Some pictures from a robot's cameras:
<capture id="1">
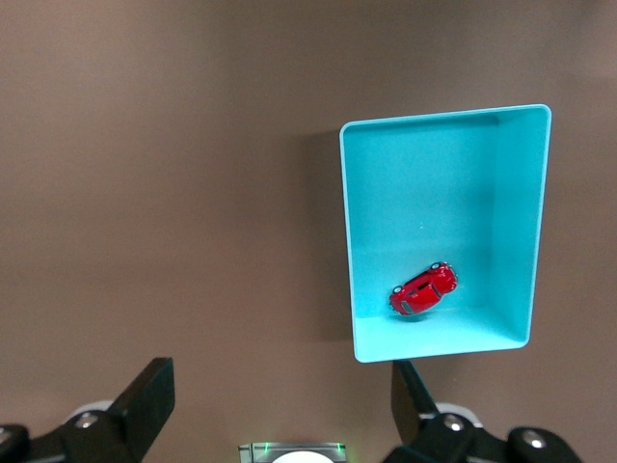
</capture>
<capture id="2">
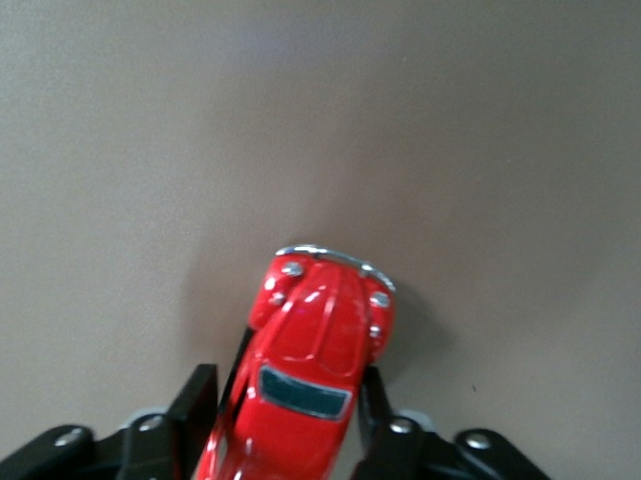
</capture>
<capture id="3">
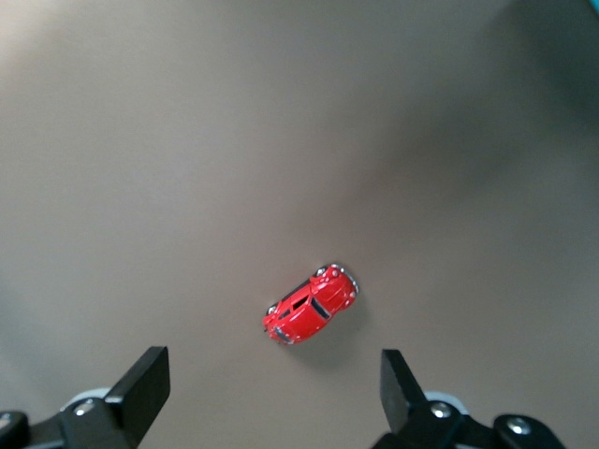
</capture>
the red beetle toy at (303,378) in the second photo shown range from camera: 0.127 m
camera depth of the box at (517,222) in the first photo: 0.510 m
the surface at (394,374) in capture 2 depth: 0.157 m
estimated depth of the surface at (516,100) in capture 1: 0.509 m
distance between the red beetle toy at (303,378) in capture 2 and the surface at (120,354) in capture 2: 0.071 m
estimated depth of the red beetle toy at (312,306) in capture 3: 0.343 m
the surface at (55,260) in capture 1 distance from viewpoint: 0.566 m
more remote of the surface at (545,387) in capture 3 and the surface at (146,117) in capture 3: the surface at (545,387) in capture 3
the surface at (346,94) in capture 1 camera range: 0.503 m
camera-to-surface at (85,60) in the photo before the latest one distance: 0.131 m
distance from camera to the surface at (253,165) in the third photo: 0.334 m
